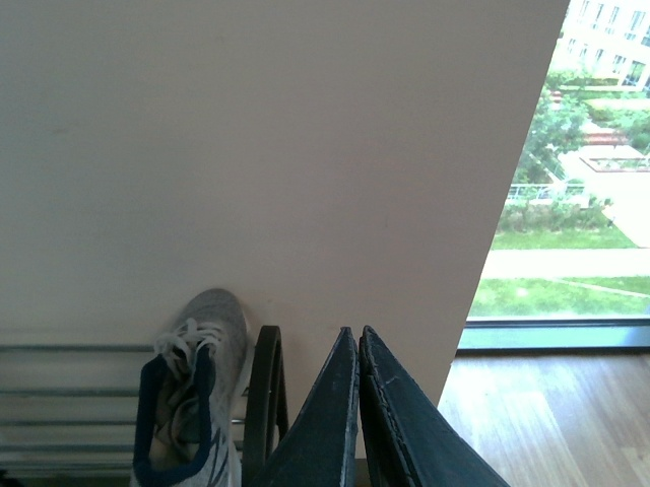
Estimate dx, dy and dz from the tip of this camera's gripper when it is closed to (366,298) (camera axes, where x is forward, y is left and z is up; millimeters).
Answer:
(398, -42, -40)

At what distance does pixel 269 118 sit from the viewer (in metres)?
0.37

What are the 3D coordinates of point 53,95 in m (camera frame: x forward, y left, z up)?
(0.357, 0.243, 0.136)

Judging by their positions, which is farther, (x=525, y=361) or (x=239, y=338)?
(x=525, y=361)

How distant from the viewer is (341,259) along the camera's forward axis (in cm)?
46.2

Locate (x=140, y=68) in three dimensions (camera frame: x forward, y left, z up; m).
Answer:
(0.348, 0.160, 0.156)

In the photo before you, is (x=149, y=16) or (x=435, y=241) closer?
(x=149, y=16)

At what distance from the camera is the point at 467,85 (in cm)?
36.3

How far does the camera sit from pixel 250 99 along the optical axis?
365 millimetres

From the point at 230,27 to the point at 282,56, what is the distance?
48 mm

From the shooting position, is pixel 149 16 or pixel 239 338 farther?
pixel 239 338

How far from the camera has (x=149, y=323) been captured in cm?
50.0

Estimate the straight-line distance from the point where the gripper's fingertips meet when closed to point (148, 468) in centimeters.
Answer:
23.6

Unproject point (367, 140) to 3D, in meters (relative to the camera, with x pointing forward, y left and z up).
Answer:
(0.388, -0.040, 0.104)

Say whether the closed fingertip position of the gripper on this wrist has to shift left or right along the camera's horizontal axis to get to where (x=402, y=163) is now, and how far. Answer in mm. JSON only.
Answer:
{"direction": "right", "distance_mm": 69}

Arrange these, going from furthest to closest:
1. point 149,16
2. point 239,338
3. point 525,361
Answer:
point 525,361, point 239,338, point 149,16

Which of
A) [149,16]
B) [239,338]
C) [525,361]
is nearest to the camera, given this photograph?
[149,16]

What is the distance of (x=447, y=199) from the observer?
1.406 ft

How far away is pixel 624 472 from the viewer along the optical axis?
88.0 centimetres

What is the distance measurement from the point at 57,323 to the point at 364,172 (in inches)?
16.33

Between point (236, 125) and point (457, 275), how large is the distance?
30.4 centimetres

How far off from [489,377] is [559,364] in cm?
22.4

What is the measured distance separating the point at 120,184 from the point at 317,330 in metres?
0.28

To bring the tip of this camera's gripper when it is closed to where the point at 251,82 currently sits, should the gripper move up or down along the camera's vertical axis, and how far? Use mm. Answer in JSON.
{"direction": "up", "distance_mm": 169}

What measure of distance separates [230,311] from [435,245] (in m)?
0.24

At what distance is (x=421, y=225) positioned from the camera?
444mm

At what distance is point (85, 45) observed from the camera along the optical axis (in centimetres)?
33.6
